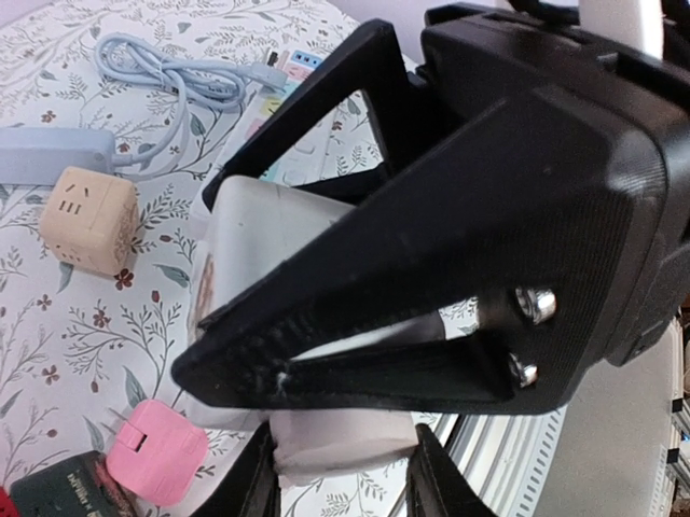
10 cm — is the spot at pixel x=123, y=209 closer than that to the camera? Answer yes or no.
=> No
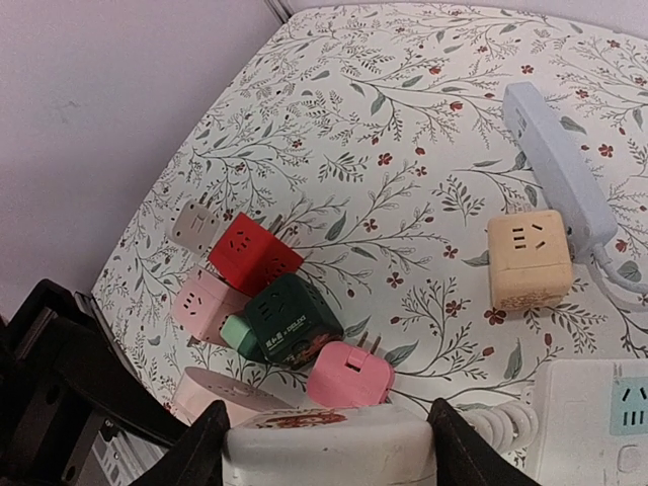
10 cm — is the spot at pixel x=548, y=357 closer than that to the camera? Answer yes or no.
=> No
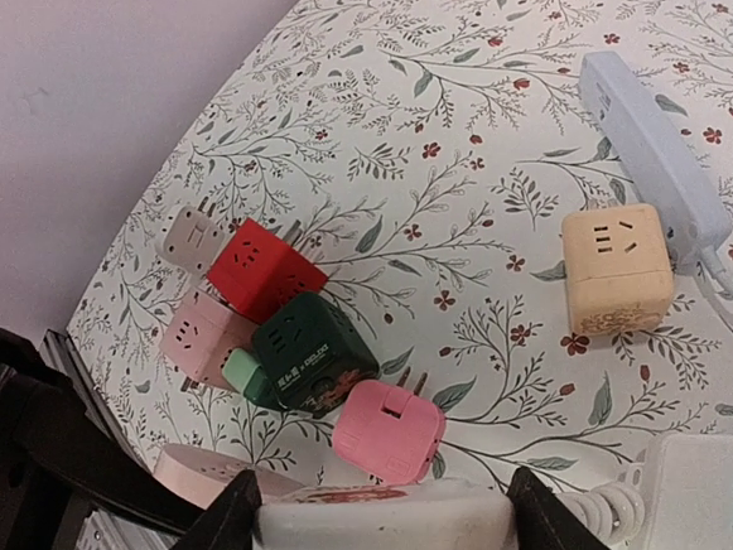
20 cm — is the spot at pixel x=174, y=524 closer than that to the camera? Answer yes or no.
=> Yes
